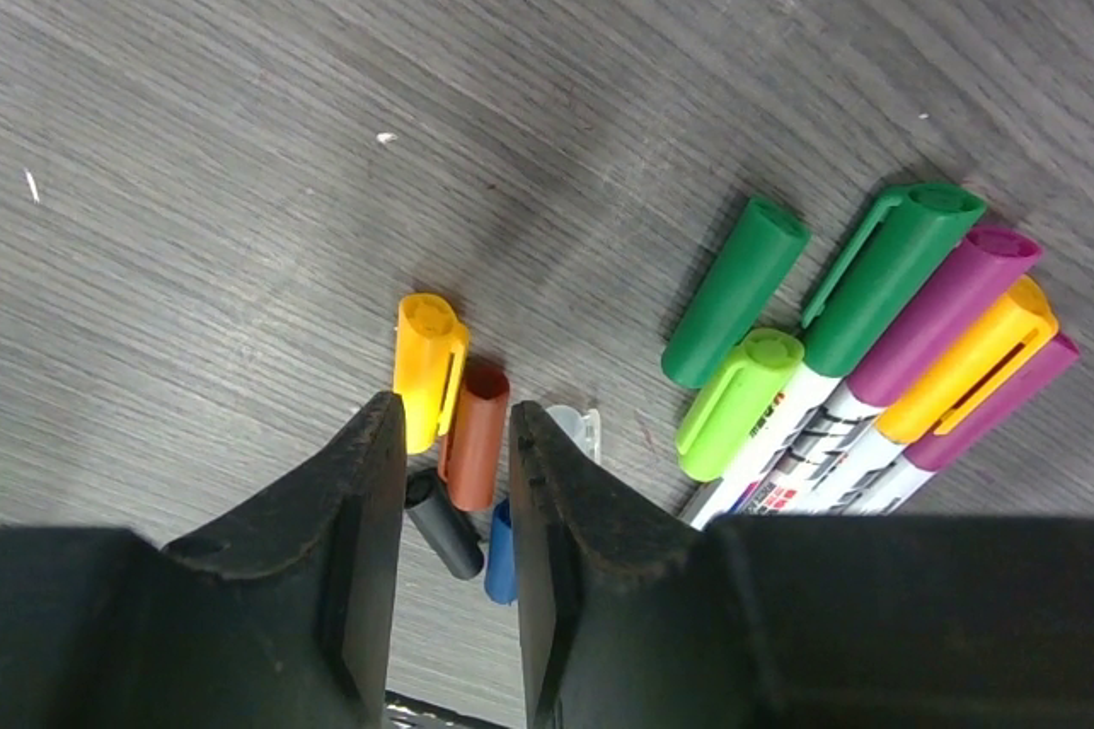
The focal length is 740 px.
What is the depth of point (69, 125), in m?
0.129
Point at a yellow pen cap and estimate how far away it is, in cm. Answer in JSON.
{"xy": [1014, 327], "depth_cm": 13.2}
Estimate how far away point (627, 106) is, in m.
0.121
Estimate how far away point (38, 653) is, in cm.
3.1
